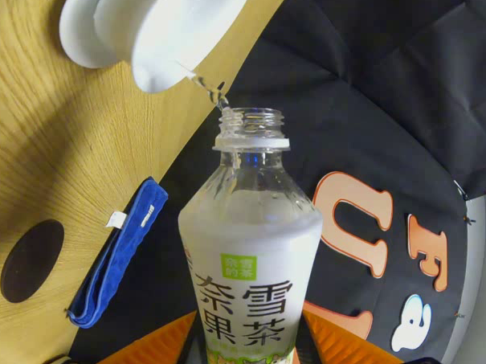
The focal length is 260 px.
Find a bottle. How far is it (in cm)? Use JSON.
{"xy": [250, 220], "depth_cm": 8.3}
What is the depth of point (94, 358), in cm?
39.8
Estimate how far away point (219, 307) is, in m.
0.09
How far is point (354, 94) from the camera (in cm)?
85.3
